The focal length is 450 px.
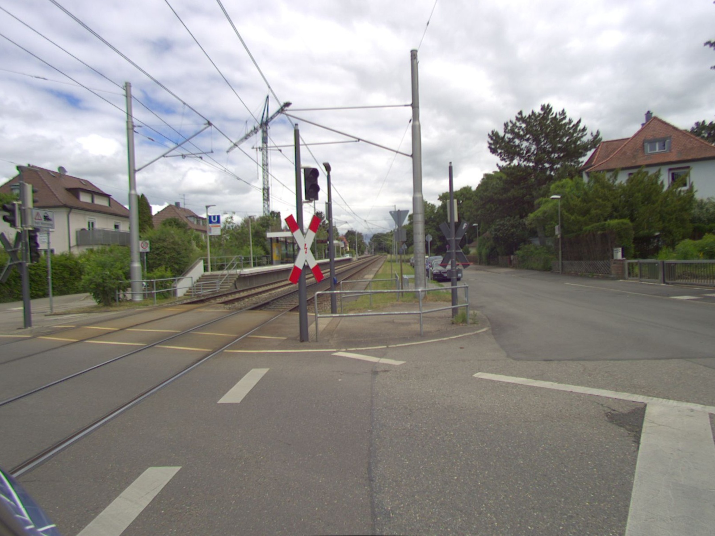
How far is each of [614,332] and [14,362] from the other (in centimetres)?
1067

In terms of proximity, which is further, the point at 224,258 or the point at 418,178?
the point at 224,258

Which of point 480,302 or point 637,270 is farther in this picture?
point 637,270

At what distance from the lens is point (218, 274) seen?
27.5 m

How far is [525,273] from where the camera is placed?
34.1m

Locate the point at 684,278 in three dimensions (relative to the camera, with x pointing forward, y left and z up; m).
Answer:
(20.55, -15.25, -0.45)

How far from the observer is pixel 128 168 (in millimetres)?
18332

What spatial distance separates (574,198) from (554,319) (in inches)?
871

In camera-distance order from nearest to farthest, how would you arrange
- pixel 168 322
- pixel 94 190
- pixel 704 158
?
pixel 168 322 → pixel 704 158 → pixel 94 190

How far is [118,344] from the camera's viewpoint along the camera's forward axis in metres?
8.80

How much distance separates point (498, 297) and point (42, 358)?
1527cm

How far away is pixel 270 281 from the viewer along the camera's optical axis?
34.8 metres

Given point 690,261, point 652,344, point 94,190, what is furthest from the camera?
point 94,190

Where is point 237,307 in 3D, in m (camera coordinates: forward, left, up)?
(16.14, 4.34, -1.39)

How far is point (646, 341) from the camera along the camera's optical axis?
24.9 feet

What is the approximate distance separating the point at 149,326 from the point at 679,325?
12.1 metres

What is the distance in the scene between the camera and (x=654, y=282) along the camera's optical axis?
19612mm

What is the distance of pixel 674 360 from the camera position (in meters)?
6.28

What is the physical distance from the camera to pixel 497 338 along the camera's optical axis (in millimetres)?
8569

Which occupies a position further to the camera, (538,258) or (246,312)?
(538,258)

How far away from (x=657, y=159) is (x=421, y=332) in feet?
105

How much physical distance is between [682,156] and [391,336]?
33004 millimetres

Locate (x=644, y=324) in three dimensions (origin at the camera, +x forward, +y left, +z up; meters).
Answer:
(9.63, -6.25, -1.18)
